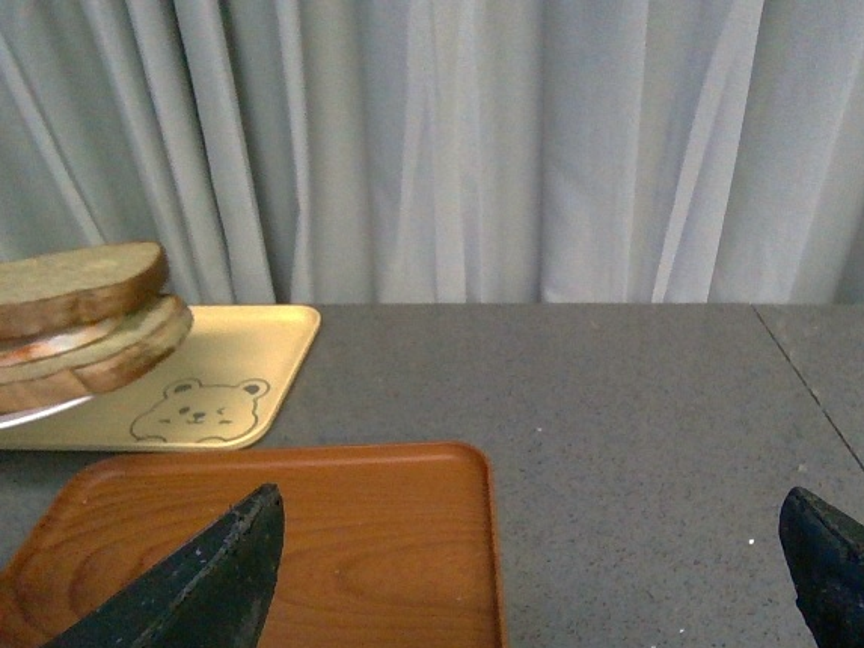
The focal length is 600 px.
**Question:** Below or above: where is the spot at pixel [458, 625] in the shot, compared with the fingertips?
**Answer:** below

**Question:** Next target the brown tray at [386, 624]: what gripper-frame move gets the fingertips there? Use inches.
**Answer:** left by 2.5 inches, down by 9.1 inches, forward by 5.9 inches

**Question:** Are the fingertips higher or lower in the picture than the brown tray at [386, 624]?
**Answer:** higher

